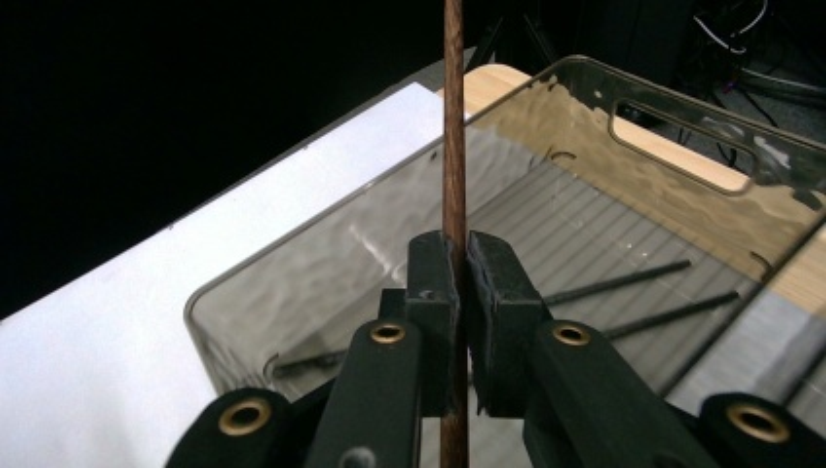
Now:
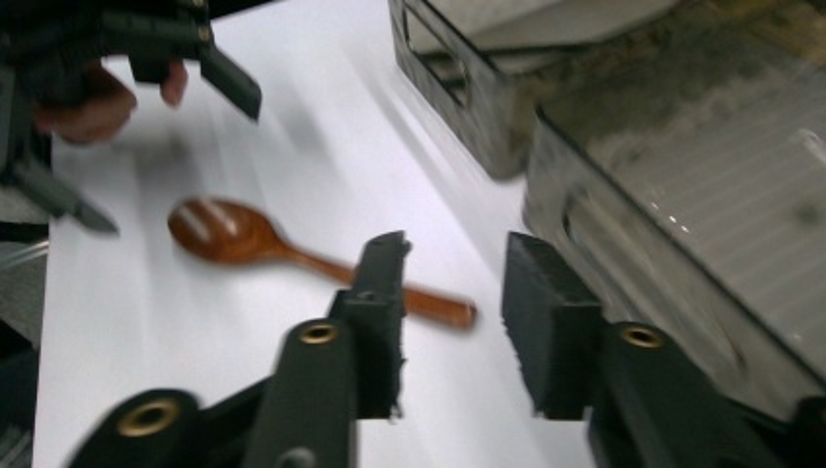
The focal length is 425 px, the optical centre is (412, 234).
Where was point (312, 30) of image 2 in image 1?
[155, 308]
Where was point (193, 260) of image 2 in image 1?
out of view
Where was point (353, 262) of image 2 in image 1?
out of view
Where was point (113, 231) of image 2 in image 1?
out of view
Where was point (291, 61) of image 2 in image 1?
[122, 378]
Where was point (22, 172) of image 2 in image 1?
out of view
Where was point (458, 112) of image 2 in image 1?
out of view
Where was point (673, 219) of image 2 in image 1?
out of view
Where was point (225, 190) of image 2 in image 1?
out of view
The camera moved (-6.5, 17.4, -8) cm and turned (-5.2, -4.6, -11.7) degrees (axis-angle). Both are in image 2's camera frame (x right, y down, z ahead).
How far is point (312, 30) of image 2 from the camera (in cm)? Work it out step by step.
Match in image 1: (155, 308)
Lens distortion: small
Without the rotation = (155, 308) rotated by (5.2, 4.6, 11.7) degrees = (195, 219)
Shift in y = 219 − 30 = 189 px
Pixels from centre = 219 − 234 = -15 px
Depth = (focal length × move down − pixels from centre × move ahead) / shift = (425 × 17.4 − (-15) × (-8)) / 189 = (7395 − 120) / 189 = 7275 / 189 = 38.5 cm
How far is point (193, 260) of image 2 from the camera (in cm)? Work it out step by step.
Match in image 1: out of view, so can't triangulate
Depth by eye ≈ 24.6 cm
